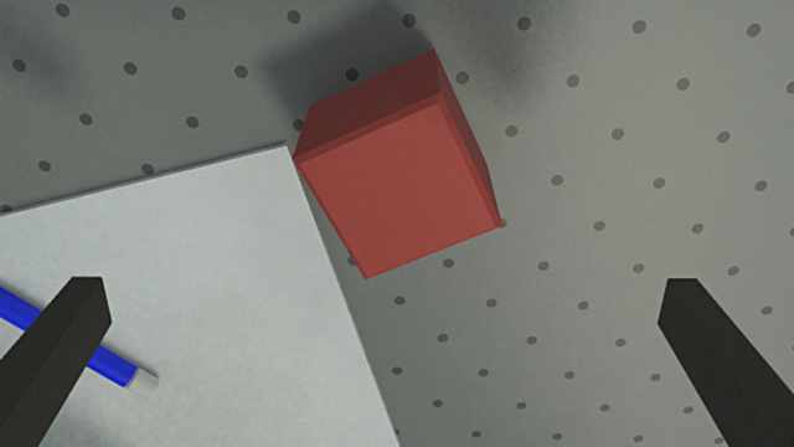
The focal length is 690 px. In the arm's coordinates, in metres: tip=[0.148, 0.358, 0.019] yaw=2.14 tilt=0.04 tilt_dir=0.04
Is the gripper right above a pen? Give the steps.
Pen: pixel (101, 359)
Going straight down, the gripper lands at: (389, 221)
Offset right in the image ≈ -0.089 m
Offset up in the image ≈ -0.067 m
Image right, in the arm's axes = (cos(yaw), sin(yaw)) = (cos(2.14), sin(2.14)) = (-0.539, 0.842)
Image up, in the arm's axes = (-sin(yaw), cos(yaw)) = (-0.842, -0.539)
Move = offset right × image right + offset up × image up = -0.089 × (-0.539, 0.842) + (-0.067) × (-0.842, -0.539) = (0.104, -0.039) m
Goal = tip + move = (0.148, 0.358) + (0.104, -0.039) = (0.252, 0.319) m
Length of the move = √(0.104² + (-0.039)²) = 0.111 m
Lined up (within 0.02 m)? 0.111 ≥ 0.02, so no
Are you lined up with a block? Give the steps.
Block: pixel (397, 167)
Going straight down, the gripper lands at: (389, 221)
Offset right in the image ≈ 0.002 m
Offset up in the image ≈ 0.014 m
Image right, in the arm's axes = (cos(yaw), sin(yaw)) = (cos(2.14), sin(2.14)) = (-0.539, 0.842)
Image up, in the arm's axes = (-sin(yaw), cos(yaw)) = (-0.842, -0.539)
Move = offset right × image right + offset up × image up = 0.002 × (-0.539, 0.842) + 0.014 × (-0.842, -0.539) = (-0.013, -0.006) m
Goal = tip + move = (0.148, 0.358) + (-0.013, -0.006) = (0.135, 0.352) m
Length of the move = √((-0.013)² + (-0.006)²) = 0.014 m
Lined up (within 0.02 m)? 0.014 < 0.02, so yes
